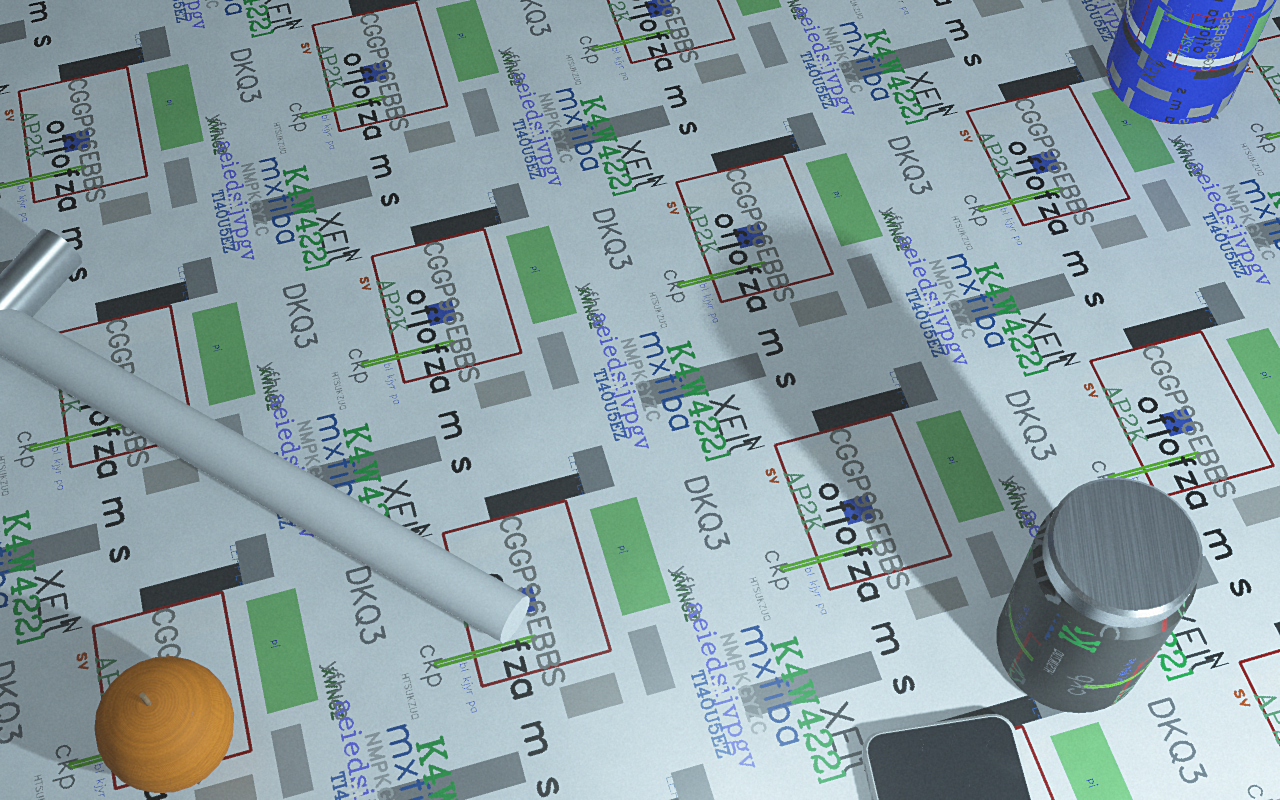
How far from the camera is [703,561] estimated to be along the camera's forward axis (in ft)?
2.672

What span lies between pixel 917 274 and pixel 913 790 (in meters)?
0.283

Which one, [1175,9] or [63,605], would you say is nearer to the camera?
[63,605]

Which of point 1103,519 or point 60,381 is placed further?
point 60,381

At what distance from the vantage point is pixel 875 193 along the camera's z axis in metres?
0.922

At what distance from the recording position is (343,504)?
805mm

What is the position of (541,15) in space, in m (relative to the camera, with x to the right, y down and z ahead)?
(-0.058, -0.226, 0.989)

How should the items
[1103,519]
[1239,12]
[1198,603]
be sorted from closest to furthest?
[1103,519] < [1198,603] < [1239,12]

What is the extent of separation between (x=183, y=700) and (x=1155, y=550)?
1.365 feet

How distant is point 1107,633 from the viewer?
27.16 inches

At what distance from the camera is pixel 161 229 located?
3.006 feet

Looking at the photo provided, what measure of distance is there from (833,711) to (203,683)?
284 millimetres

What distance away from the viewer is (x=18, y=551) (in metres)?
0.822

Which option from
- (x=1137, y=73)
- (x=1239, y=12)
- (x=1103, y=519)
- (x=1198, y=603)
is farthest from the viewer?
(x=1137, y=73)

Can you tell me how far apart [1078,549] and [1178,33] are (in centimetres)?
33.2

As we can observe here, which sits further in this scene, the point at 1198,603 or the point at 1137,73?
the point at 1137,73

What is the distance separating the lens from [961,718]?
76.7cm

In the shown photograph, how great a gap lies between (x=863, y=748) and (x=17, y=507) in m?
0.429

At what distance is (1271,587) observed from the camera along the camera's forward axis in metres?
0.804

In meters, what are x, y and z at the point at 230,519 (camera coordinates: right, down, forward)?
(-0.202, 0.059, 0.829)

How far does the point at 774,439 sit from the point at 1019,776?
20.4 cm

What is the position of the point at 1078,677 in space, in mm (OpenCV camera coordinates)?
(191, 121, 732)

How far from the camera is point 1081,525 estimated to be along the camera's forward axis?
2.276 feet
